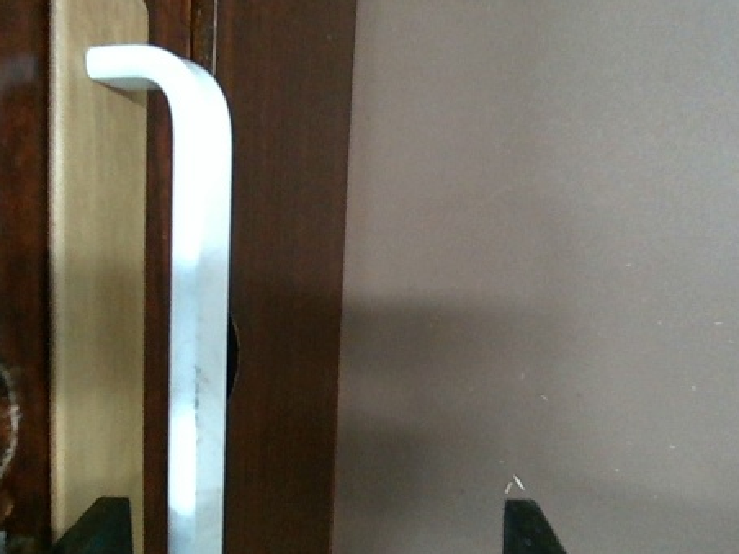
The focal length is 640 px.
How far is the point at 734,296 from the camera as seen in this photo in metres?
0.234

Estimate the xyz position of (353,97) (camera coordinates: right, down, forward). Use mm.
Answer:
(-7, -81, 287)

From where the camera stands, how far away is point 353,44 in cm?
28.5

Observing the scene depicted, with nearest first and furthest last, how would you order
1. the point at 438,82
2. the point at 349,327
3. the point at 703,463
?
the point at 703,463
the point at 438,82
the point at 349,327

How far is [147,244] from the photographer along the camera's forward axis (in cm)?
16.8

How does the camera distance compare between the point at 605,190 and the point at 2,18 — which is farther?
the point at 605,190

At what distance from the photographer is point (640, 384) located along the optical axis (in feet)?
0.813

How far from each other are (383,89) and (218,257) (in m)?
0.165

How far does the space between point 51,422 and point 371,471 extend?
17.7 centimetres

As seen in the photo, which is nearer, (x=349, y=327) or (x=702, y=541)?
(x=702, y=541)

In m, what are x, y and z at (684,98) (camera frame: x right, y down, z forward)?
(0.117, -0.066, 0.238)

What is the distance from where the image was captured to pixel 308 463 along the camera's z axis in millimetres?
269

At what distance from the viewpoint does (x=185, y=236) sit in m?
0.138

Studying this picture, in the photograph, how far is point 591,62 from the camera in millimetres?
249

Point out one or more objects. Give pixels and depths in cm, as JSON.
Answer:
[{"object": "bar", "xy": [198, 370], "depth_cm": 14.0}]

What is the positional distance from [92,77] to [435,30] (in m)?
0.168

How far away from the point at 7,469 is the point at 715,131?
0.811 ft

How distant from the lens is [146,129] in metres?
0.162
